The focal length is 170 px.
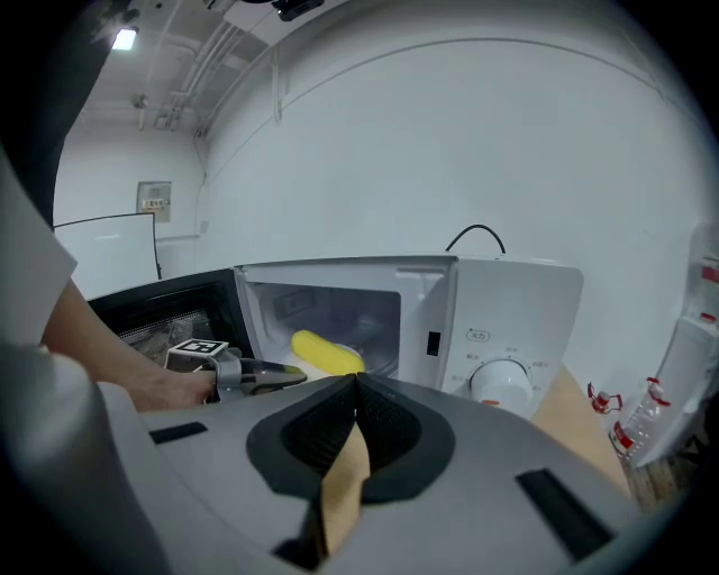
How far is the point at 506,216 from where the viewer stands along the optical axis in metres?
0.457

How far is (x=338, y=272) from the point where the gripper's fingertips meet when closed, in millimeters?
86

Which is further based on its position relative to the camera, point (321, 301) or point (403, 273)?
point (321, 301)

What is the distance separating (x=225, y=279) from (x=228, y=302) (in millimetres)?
40

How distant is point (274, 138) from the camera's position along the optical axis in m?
0.846

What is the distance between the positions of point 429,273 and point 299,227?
0.919 m

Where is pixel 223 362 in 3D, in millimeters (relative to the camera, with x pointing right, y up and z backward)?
(-155, -85, -152)

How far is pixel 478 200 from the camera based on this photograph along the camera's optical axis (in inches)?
19.36

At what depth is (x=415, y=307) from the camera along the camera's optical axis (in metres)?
0.130

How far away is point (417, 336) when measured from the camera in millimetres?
134

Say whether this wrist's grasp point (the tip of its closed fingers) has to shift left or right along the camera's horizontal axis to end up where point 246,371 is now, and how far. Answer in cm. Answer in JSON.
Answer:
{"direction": "left", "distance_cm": 13.0}

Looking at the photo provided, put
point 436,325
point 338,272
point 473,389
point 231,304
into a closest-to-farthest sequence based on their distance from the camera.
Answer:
point 473,389
point 436,325
point 338,272
point 231,304

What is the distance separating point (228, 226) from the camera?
1293 millimetres

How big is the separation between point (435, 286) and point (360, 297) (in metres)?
0.335

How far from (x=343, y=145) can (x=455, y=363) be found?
933 mm

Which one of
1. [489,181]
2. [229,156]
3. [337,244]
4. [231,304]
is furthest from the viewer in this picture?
[229,156]

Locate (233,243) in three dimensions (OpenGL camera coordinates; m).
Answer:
(-1.137, 0.400, -1.295)

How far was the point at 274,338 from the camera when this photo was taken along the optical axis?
1.046ft

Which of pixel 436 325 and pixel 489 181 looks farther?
pixel 489 181

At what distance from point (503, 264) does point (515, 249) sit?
628 mm

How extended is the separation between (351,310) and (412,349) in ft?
1.100

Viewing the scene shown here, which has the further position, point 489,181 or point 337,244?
point 337,244

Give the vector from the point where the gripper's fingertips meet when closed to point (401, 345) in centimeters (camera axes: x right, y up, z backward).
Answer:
(4.4, 0.2, -3.7)

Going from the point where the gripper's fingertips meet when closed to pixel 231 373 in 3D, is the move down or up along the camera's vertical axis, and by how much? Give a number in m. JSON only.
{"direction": "down", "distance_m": 0.041}

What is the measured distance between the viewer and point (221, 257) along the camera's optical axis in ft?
4.852

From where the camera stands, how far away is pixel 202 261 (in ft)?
6.018

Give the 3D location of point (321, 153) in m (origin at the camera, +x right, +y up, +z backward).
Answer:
(-0.193, 0.687, -0.724)
